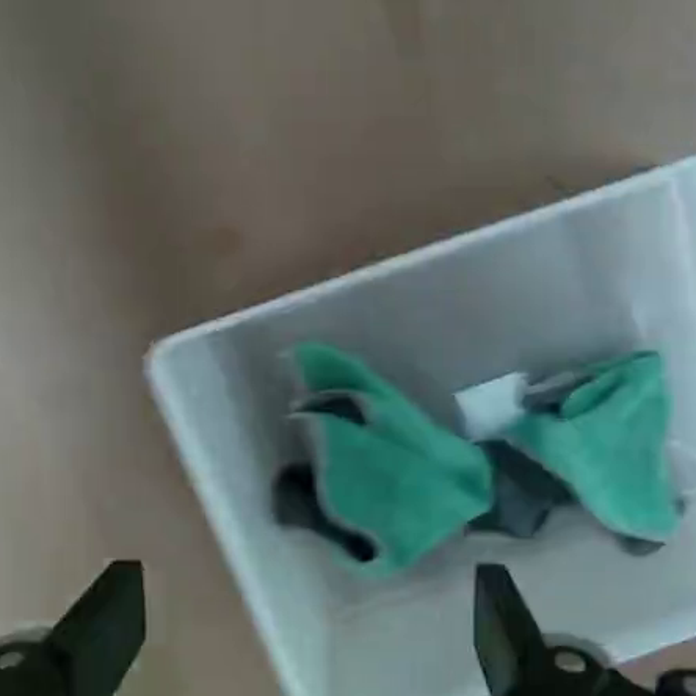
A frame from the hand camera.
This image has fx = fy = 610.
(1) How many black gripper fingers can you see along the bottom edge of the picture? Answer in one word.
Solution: Two
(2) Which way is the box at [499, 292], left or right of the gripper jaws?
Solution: right
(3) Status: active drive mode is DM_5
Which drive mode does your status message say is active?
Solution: The active drive mode is DM_5.
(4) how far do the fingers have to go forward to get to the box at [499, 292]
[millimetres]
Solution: 224
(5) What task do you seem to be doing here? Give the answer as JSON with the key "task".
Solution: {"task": "handling green and dark grey fabric items in a bin"}
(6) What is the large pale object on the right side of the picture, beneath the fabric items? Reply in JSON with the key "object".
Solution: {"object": "open bin"}
